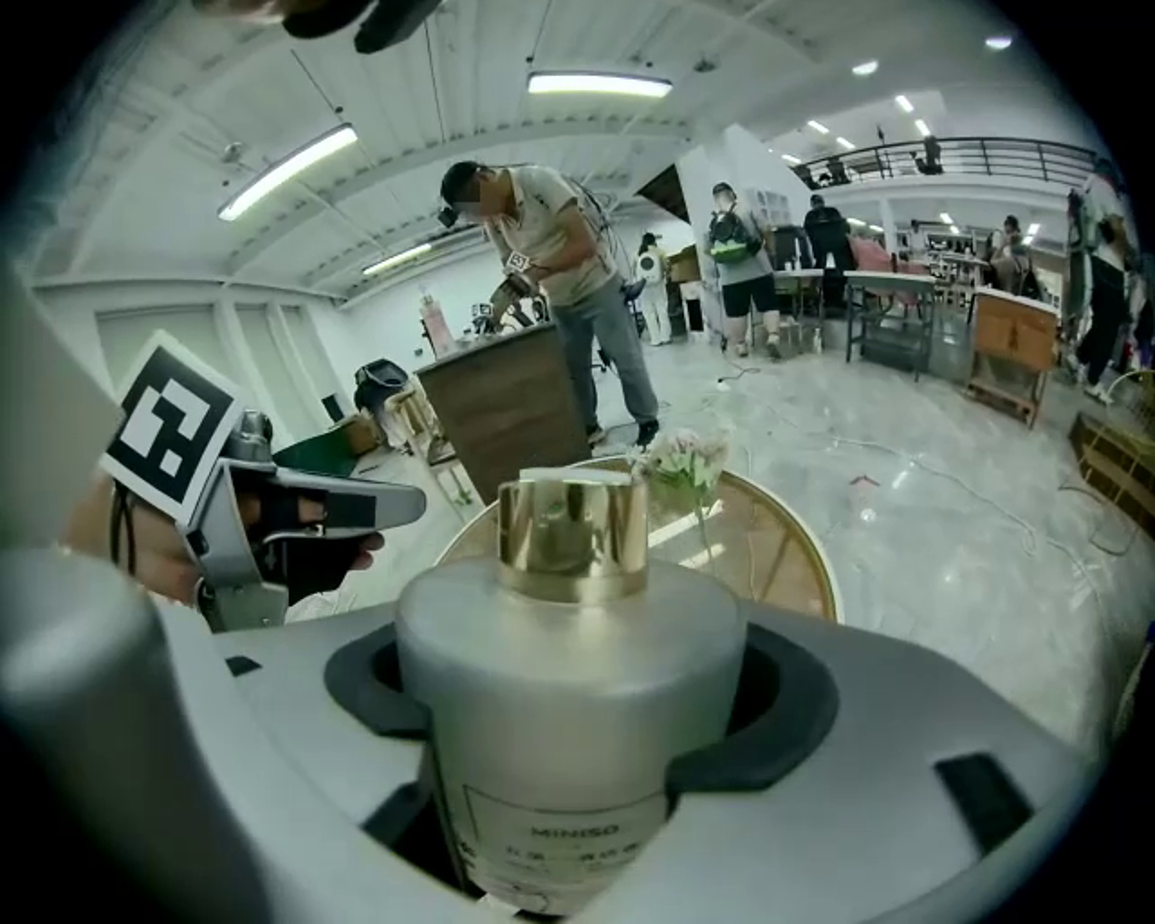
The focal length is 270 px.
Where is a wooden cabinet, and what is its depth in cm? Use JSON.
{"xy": [517, 406], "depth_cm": 90.9}
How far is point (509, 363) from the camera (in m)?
0.841
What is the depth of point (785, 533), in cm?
33.0
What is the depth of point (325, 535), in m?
0.117
